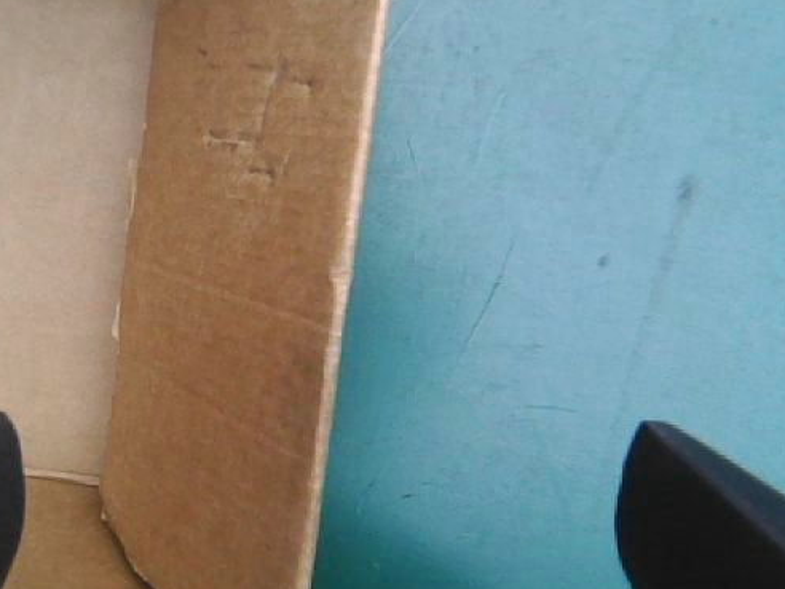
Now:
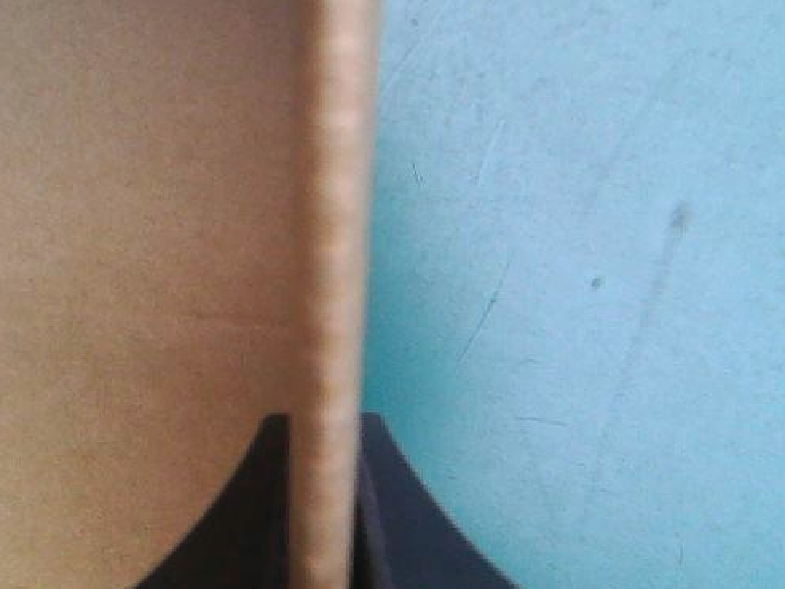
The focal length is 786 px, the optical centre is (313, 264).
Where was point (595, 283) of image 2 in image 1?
[602, 261]
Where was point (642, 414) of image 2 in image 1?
[654, 396]
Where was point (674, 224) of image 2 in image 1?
[681, 197]
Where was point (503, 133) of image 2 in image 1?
[502, 108]
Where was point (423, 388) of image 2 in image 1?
[427, 379]
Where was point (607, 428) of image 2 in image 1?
[618, 412]
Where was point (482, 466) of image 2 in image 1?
[491, 458]
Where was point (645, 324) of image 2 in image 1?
[654, 303]
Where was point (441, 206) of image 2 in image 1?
[439, 187]
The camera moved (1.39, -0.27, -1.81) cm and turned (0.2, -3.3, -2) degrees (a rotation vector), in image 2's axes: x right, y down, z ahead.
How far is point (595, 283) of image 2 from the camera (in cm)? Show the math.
In image 1: (602, 261)
Lens distortion: small
With the camera's turn undone = (602, 261) rotated by (-0.2, 3.3, 2) degrees = (654, 275)
Shift in x = 654 - 595 = 59 px
Pixels from centre = 654 - 313 = 341 px
Depth = (focal length × move right - pixels from centre × move ahead) / shift = (786 × 1.39 - 341 × (-1.81)) / 59 = (1092.54 - (-617.21)) / 59 = 1709.75 / 59 = 29.0 cm
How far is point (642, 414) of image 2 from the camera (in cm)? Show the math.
In image 1: (654, 396)
Lens distortion: small
With the camera's turn undone = (654, 396) rotated by (-0.2, 3.3, 2) degrees = (704, 415)
Shift in x = 704 - 642 = 62 px
Pixels from centre = 704 - 313 = 391 px
Depth = (focal length × move right - pixels from centre × move ahead) / shift = (786 × 1.39 - 391 × (-1.81)) / 62 = (1092.54 - (-707.71)) / 62 = 1800.25 / 62 = 29.0 cm
